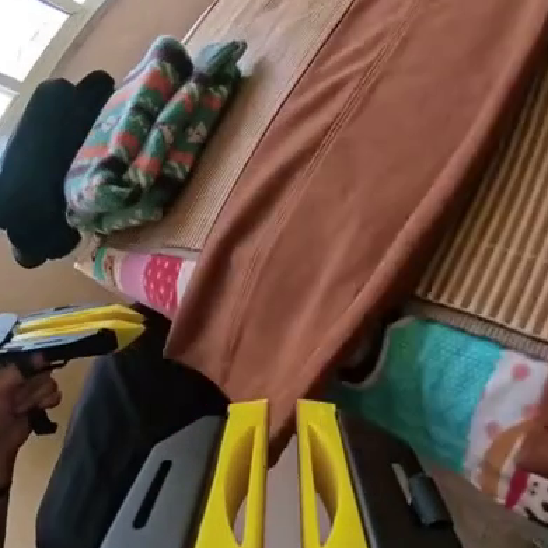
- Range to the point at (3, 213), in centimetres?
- Around 59.2 cm.
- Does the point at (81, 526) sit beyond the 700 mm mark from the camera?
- No
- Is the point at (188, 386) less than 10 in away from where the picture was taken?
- No
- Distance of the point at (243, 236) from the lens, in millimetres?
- Estimated at 323 mm.
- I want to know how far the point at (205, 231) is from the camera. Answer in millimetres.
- Somewhere near 399 mm.
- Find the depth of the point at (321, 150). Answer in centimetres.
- Roughly 31.1 cm from the viewpoint.
